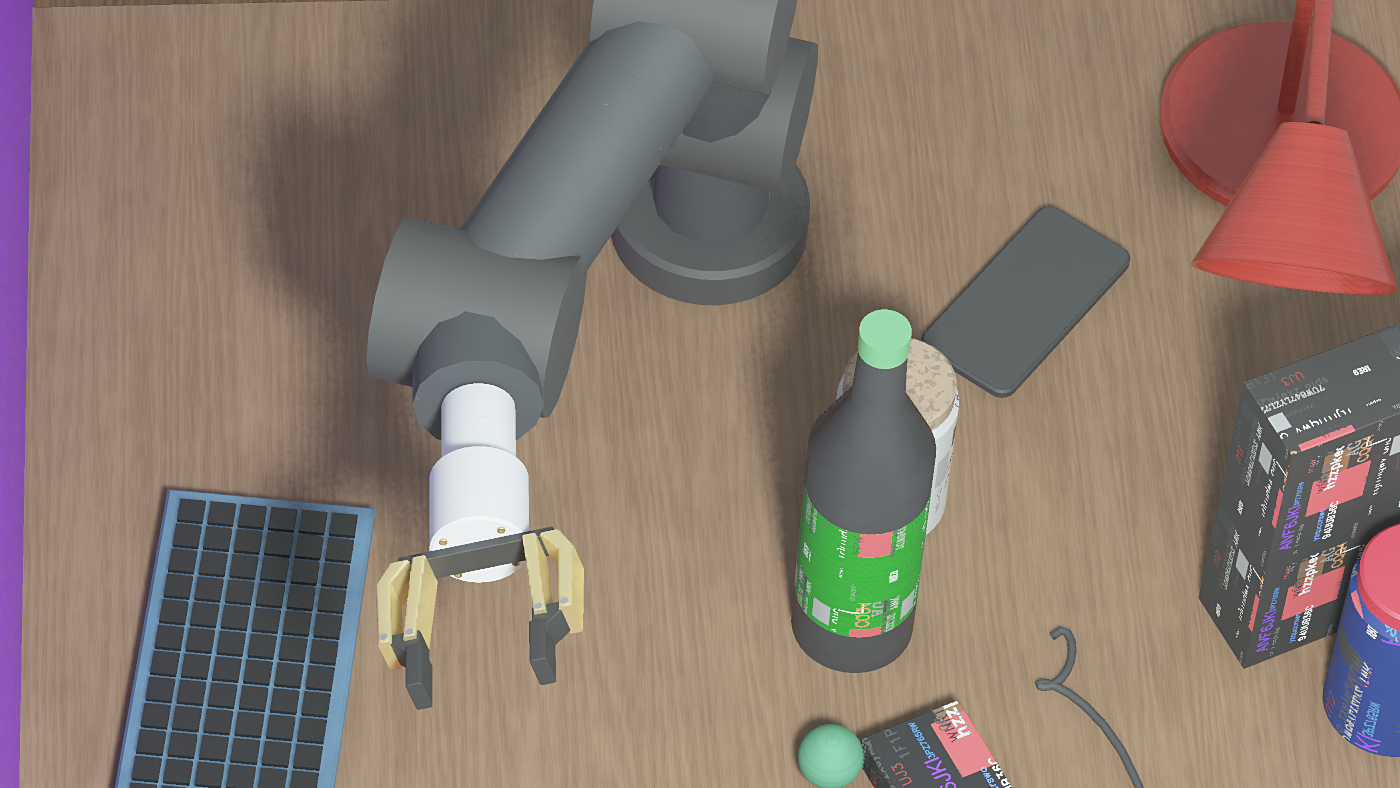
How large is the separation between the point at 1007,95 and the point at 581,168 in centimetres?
52.4

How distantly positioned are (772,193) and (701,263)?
0.075m

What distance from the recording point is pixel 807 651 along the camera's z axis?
3.242 m

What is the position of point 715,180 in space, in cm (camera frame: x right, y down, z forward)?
(1.0, -13.5, 333.7)

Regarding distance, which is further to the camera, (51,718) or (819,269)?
(819,269)

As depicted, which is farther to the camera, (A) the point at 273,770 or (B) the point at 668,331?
(B) the point at 668,331

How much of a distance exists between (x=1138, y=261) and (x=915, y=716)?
0.389 metres

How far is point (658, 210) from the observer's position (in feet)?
11.139

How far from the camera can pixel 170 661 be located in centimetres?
320.4

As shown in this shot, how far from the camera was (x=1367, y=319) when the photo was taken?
134.53 inches

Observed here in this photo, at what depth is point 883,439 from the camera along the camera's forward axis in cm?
306.9

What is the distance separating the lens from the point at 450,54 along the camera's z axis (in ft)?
11.542

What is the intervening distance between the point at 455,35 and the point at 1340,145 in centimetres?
68.9

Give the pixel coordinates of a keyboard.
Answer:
(247,644)

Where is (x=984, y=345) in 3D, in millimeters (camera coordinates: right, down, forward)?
(183, -31, 3382)

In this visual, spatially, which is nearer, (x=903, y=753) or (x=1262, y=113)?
(x=903, y=753)

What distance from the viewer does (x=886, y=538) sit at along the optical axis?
312.4 centimetres

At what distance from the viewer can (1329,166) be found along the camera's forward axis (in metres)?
3.102
